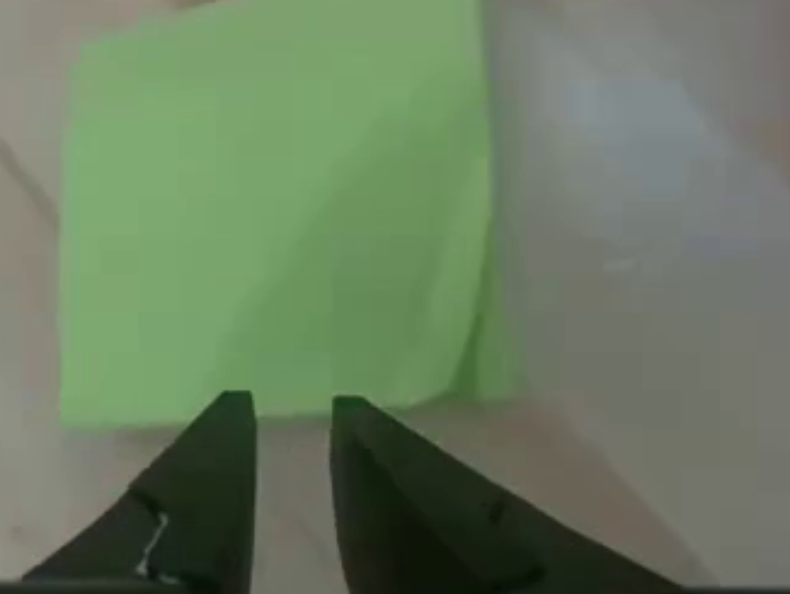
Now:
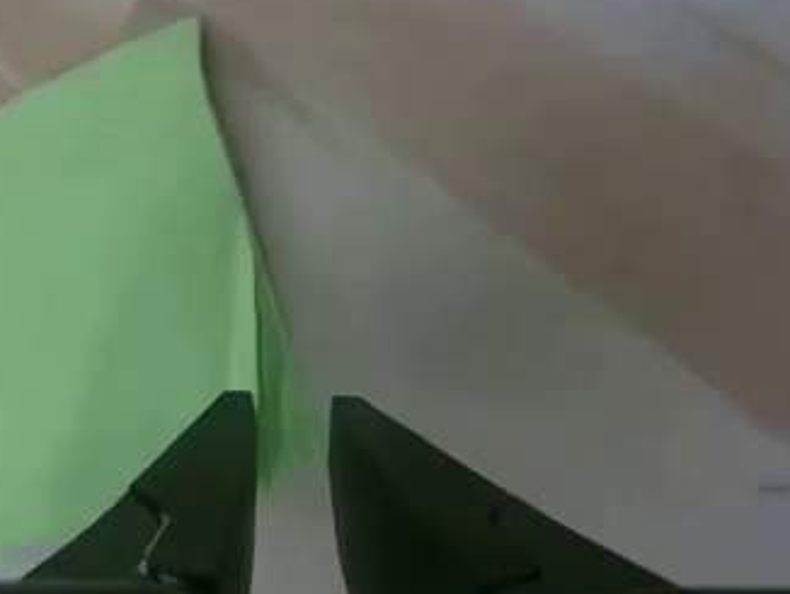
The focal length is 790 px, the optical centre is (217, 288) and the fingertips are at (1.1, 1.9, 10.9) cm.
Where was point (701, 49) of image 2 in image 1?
out of view
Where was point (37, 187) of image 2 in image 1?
[268, 74]
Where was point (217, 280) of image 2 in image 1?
[448, 188]
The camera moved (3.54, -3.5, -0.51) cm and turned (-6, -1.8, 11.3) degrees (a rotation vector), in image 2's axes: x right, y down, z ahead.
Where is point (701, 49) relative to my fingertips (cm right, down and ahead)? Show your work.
In image 1: out of view, so can't triangulate
Estimated depth ≈ 9.4 cm
Right of the camera = (x − centre x) × depth ÷ focal length = (701 − 217) × 9.4 ÷ 790 = 5.8 cm
Down from the camera = (y − centre y) × depth ÷ focal length = (49 − 288) × 9.4 ÷ 790 = -2.8 cm
Offset = (right, down, depth) − fingertips = (5.8, -2.8, 9.4) − (1.1, 1.9, 10.9) = (4.7, -4.7, -1.5) cm
Between the fingers? no
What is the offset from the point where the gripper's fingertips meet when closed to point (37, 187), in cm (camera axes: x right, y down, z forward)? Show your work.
In image 1: (268, 74)
Lens distortion: small
Corrected for the turn = (268, 74) rotated by (6, 1.8, -11.3) degrees = (242, -26)
Disparity in y = -26 − 187 = -213 px
Pixels from centre = -26 − 288 = -314 px
Depth = (focal length × move down − pixels from centre × move ahead) ÷ disparity = (790 × (-3.5) − (-314) × (-0.51)) ÷ (-213) = (-2765 − 160.14) ÷ (-213) = -2925.14 ÷ (-213) = 13.7 cm
Right of the camera = (x − centre x) × depth ÷ focal length = (37 − 217) × 13.7 ÷ 790 = -3.1 cm
Down from the camera = (y − centre y) × depth ÷ focal length = (187 − 288) × 13.7 ÷ 790 = -1.8 cm
Offset = (right, down, depth) − fingertips = (-3.1, -1.8, 13.7) − (1.1, 1.9, 10.9) = (-4.2, -3.7, 2.8) cm
Between the fingers? no
